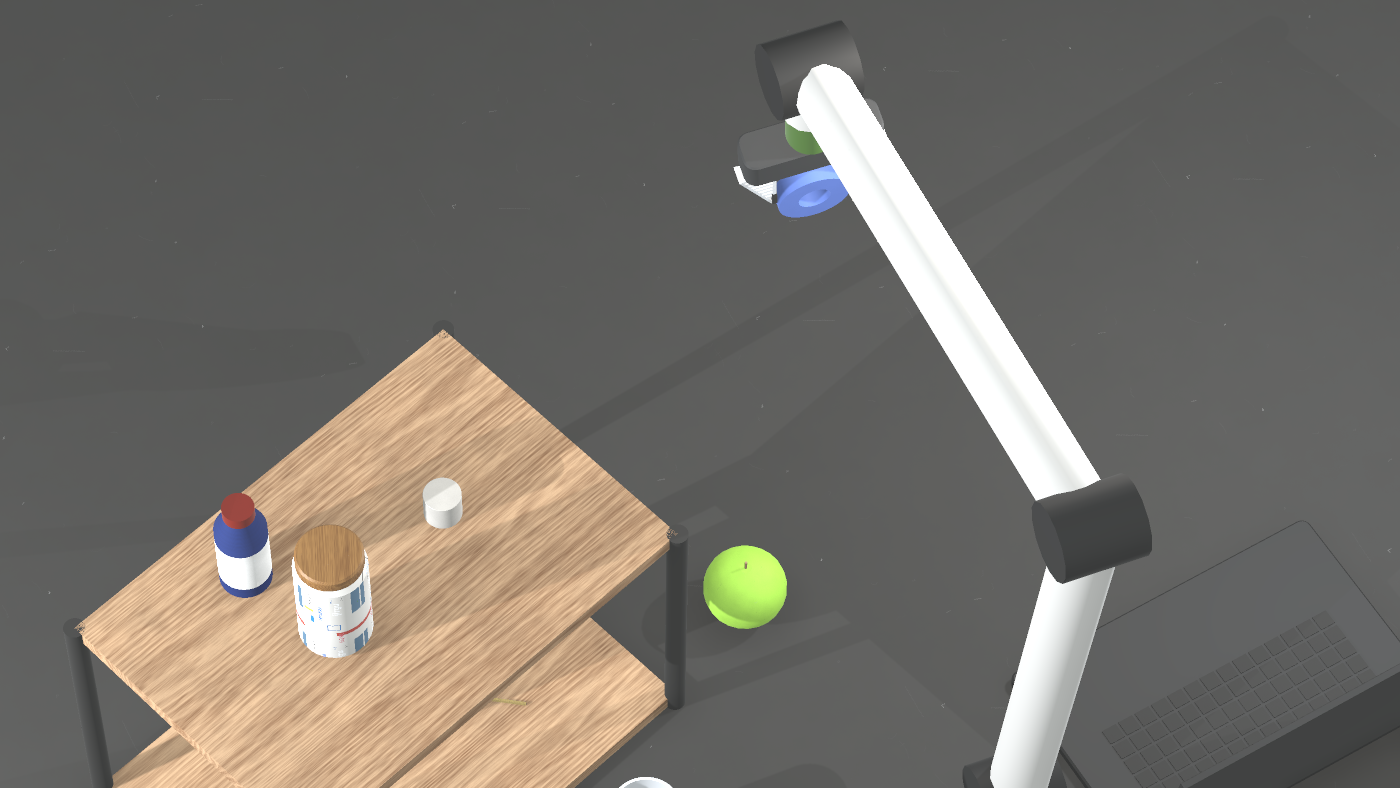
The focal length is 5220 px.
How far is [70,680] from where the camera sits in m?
5.069

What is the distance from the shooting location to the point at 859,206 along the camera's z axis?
462.6cm

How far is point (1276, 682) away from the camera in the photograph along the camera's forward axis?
5069 millimetres

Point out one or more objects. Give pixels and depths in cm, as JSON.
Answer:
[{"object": "bottle", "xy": [242, 547], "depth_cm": 468.1}]

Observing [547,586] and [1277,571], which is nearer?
[547,586]

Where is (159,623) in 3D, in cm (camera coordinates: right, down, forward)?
(-49.1, 20.8, 473.8)

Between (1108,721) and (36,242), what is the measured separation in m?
1.209

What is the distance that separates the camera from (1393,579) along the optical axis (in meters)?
5.147

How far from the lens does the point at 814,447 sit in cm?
522.0

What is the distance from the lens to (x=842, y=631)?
510.8cm

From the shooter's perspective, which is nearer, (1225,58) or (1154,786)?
(1154,786)

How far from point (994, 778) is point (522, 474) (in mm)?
523

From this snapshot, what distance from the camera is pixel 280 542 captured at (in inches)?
188.38

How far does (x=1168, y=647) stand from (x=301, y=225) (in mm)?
998

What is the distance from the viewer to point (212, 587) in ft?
15.613

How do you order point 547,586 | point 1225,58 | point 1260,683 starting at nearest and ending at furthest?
1. point 547,586
2. point 1260,683
3. point 1225,58

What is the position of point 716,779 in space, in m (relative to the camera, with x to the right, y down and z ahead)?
(0.016, 0.371, 5.020)

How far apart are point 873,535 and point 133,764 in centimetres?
76.4
